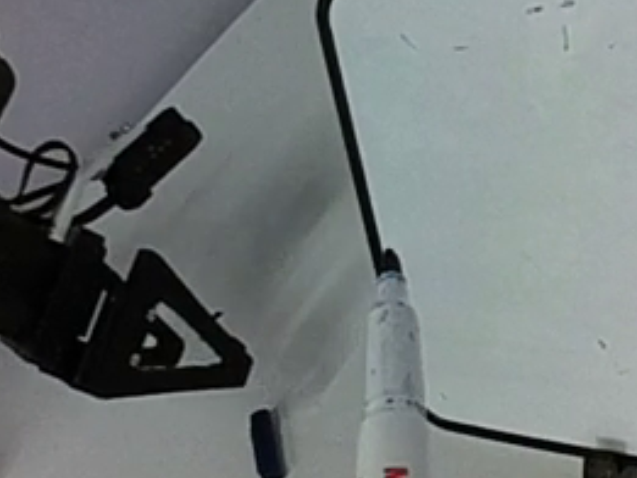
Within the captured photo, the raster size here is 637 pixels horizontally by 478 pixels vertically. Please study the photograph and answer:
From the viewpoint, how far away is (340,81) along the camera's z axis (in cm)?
32.4

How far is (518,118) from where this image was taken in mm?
284

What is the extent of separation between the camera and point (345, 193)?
544mm

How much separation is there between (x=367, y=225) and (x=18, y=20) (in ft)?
1.45

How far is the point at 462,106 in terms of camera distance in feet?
0.97

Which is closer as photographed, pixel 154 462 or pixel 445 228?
pixel 445 228

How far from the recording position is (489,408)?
0.36m

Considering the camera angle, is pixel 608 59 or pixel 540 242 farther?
pixel 540 242

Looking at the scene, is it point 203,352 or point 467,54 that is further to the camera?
point 203,352

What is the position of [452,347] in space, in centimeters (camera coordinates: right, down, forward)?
(5.7, 4.7, 35.6)

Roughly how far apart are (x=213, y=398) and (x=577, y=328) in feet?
0.82

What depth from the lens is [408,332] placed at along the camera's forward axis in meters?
0.12

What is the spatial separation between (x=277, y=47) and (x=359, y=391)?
0.35m

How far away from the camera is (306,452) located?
17.29 inches

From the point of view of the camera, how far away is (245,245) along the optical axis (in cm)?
56.2

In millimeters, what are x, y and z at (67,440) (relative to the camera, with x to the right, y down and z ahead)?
(-168, 135, 536)

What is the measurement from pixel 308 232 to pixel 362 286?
6.8 cm
